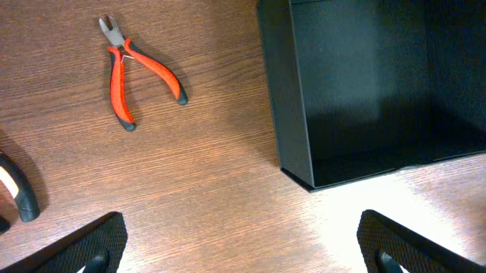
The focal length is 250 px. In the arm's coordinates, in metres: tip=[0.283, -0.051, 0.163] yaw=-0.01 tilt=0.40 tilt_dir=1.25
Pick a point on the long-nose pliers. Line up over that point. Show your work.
Long-nose pliers: pixel (120, 42)
Where the gripper would land: (222, 155)
Error right in the picture ≈ -0.098 m
Error up in the picture ≈ 0.113 m
Picture right, in the arm's axes = (cos(yaw), sin(yaw)) = (cos(-0.01), sin(-0.01)) = (1.000, -0.010)
Picture up, in the arm's axes = (-sin(yaw), cos(yaw)) = (0.010, 1.000)
Move = error right × picture right + error up × picture up = -0.098 × (1.000, -0.010) + 0.113 × (0.010, 1.000) = (-0.097, 0.114) m
Goal = tip + move = (0.283, -0.051) + (-0.097, 0.114) = (0.186, 0.063) m
Length of the move = √((-0.097)² + 0.114²) = 0.150 m
Lined up before moving (within 0.02 m)? 0.150 ≥ 0.02, so no
